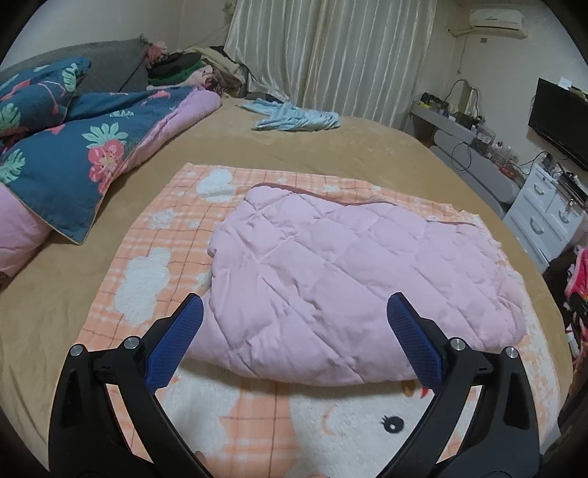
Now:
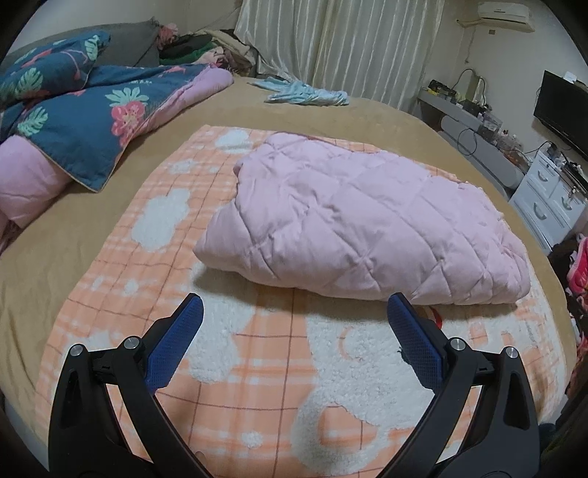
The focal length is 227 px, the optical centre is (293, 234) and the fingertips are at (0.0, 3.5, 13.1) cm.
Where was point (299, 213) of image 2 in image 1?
[278, 312]
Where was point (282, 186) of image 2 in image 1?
[261, 272]
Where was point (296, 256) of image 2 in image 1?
[275, 363]
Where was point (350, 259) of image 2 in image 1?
[331, 361]
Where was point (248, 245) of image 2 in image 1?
[226, 350]
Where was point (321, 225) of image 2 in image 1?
[301, 328]
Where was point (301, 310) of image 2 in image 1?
[285, 391]
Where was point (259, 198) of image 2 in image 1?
[234, 299]
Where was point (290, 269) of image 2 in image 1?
[269, 372]
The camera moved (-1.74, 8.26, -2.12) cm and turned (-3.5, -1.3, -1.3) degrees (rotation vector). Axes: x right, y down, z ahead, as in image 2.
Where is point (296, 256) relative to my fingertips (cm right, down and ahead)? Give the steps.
In image 1: (275, 363)
Lens distortion: too large to triangulate
Depth by eye ≈ 20.8 cm
Right of the camera = (x - centre x) · depth / focal length = (296 - 293) · 20.8 / 227 = 0.3 cm
Down from the camera = (y - centre y) · depth / focal length = (256 - 234) · 20.8 / 227 = 2.0 cm
From the fingertips = (right, down, depth) - fingertips = (0.3, 2.0, 20.8) - (0.0, 3.5, 13.1) = (0.3, -1.5, 7.7) cm
Between the fingers? no
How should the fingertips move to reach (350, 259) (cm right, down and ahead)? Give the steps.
In image 1: (331, 361)
Lens distortion: too large to triangulate
Depth by eye ≈ 21.1 cm
Right of the camera = (x - centre x) · depth / focal length = (350 - 293) · 21.1 / 227 = 5.3 cm
Down from the camera = (y - centre y) · depth / focal length = (259 - 234) · 21.1 / 227 = 2.3 cm
From the fingertips = (right, down, depth) - fingertips = (5.3, 2.3, 21.1) - (0.0, 3.5, 13.1) = (5.3, -1.2, 8.0) cm
Between the fingers? no
